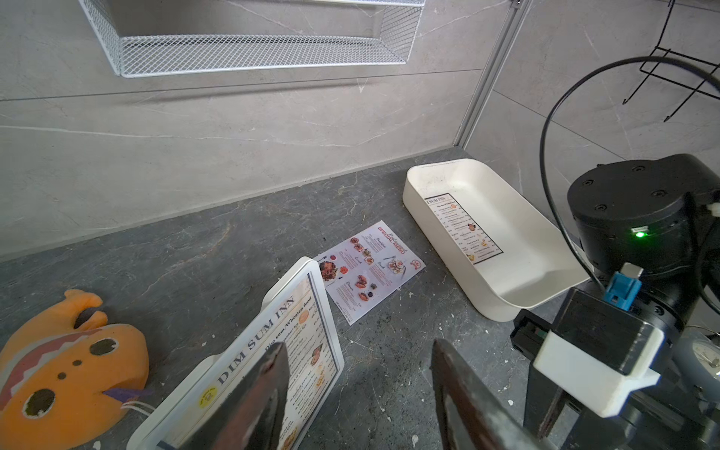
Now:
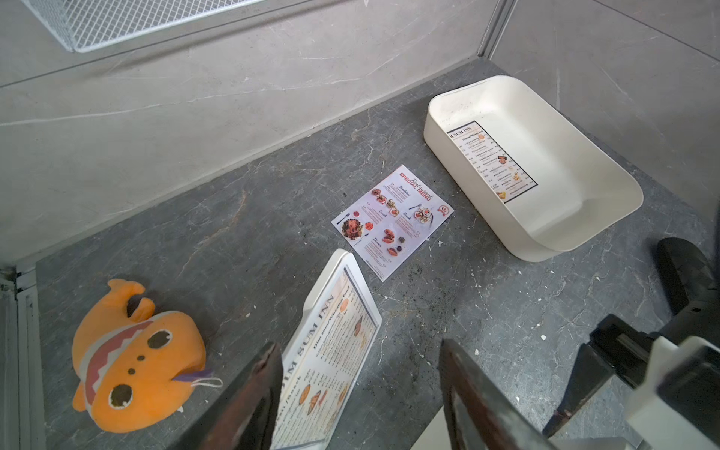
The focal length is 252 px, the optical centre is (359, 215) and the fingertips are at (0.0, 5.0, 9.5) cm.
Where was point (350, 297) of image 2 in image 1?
[311, 311]
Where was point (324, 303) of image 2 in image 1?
[283, 302]
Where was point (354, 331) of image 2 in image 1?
[312, 358]
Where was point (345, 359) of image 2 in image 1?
[298, 391]
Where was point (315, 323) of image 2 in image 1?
[270, 320]
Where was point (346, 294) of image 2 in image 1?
[307, 305]
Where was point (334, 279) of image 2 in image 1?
[296, 281]
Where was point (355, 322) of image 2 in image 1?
[313, 346]
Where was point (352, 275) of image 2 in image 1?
[316, 287]
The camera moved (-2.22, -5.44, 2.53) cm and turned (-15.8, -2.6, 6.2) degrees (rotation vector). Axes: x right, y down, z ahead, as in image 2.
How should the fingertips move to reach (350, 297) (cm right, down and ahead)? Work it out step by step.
Same point in image 1: (311, 311)
Lens distortion: small
With the camera's turn undone = (311, 311) rotated by (15.8, 2.6, -6.2) degrees = (332, 241)
Disparity in y = 241 - 297 = -56 px
Pixels from centre = 241 - 215 = 26 px
Depth = (focal length * move down - pixels from centre * move ahead) / disparity = (252 * (-5.44) - 26 * 2.53) / (-56) = (-1370.88 - 65.78) / (-56) = -1436.66 / (-56) = 25.7 cm
Right of the camera ≈ -0.9 cm
Down from the camera ≈ 7.8 cm
Offset = (right, down, depth) - fingertips = (-0.9, 7.8, 25.7) - (0.0, 5.0, 9.5) = (-0.9, 2.8, 16.2) cm
Would closing now pinch that exact spot? no
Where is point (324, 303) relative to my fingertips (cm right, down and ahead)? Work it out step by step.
Same point in image 1: (283, 302)
Lens distortion: small
With the camera's turn undone = (283, 302) rotated by (15.8, 2.6, -6.2) degrees = (305, 235)
Disparity in y = 235 - 303 = -68 px
Pixels from centre = 235 - 215 = 20 px
Depth = (focal length * move down - pixels from centre * move ahead) / disparity = (252 * (-5.44) - 20 * 2.53) / (-68) = (-1370.88 - 50.6) / (-68) = -1421.48 / (-68) = 20.9 cm
Right of the camera ≈ -2.9 cm
Down from the camera ≈ 6.9 cm
Offset = (right, down, depth) - fingertips = (-2.9, 6.9, 20.9) - (0.0, 5.0, 9.5) = (-2.9, 1.9, 11.4) cm
Would closing now pinch that exact spot? no
